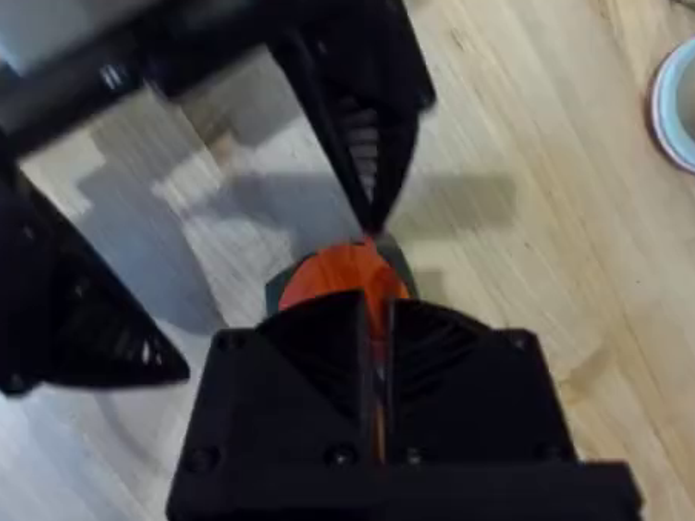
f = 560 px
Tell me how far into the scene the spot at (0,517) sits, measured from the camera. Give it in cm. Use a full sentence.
The distance between the lens and the spot at (0,517) is 30.8cm.

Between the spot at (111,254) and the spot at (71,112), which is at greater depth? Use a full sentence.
Between the spot at (111,254) and the spot at (71,112), the object deeper in the scene is the spot at (111,254).

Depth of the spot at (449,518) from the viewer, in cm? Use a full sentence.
The range from the camera to the spot at (449,518) is 10.3cm.

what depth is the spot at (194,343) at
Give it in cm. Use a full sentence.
The estimated depth of the spot at (194,343) from the camera is 30.9cm.

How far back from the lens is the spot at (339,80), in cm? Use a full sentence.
The depth at the spot at (339,80) is 18.3cm.

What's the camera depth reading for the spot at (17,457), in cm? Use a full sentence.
The depth at the spot at (17,457) is 30.6cm.

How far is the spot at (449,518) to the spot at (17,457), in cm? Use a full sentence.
The spot at (449,518) and the spot at (17,457) sit about 28.6cm from each other.

